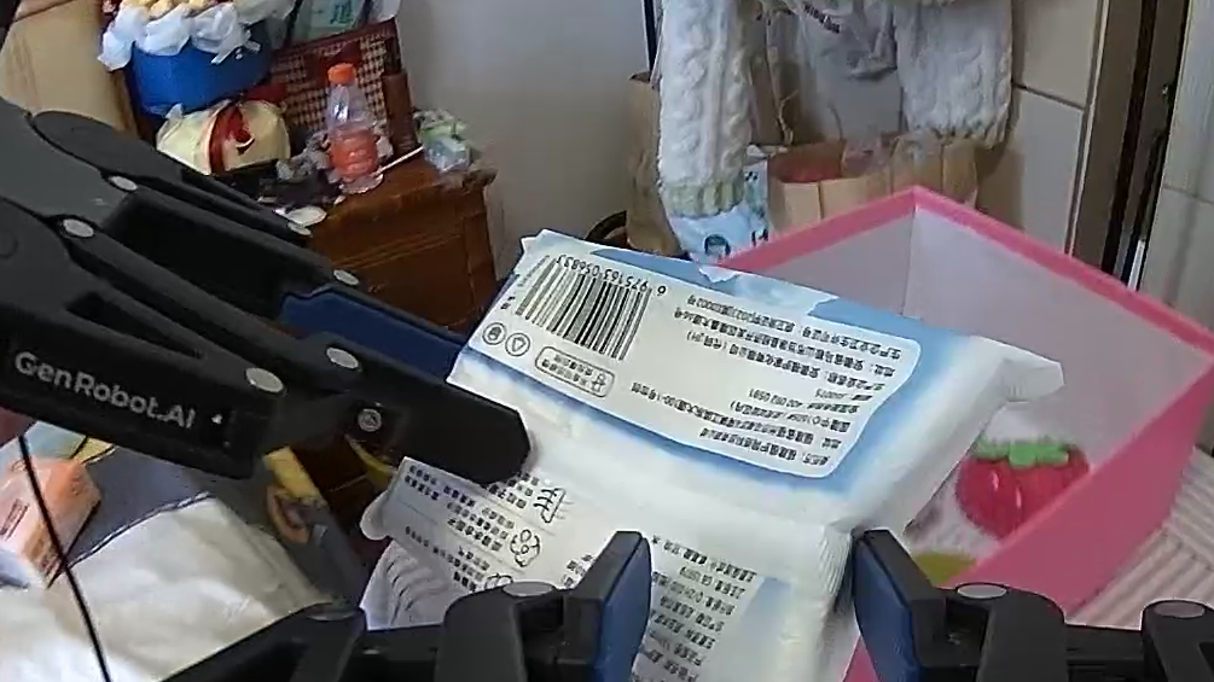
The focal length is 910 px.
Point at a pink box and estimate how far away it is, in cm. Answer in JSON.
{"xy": [922, 258], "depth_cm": 51.0}
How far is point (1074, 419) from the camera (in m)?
0.458
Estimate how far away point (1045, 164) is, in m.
1.360
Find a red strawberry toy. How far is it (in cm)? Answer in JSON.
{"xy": [1009, 482], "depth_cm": 41.0}
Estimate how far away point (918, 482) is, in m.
0.153
